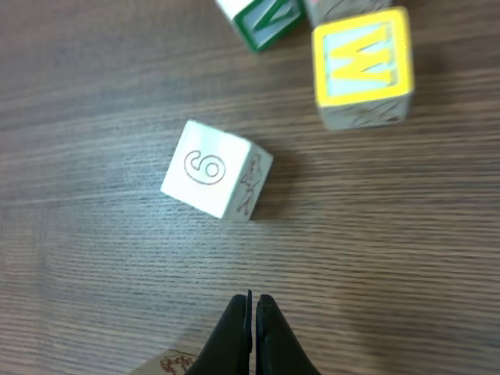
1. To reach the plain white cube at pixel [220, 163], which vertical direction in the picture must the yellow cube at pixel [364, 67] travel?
down
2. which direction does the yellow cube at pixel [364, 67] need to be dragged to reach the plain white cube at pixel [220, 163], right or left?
left
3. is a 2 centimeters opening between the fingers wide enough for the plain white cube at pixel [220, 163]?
No
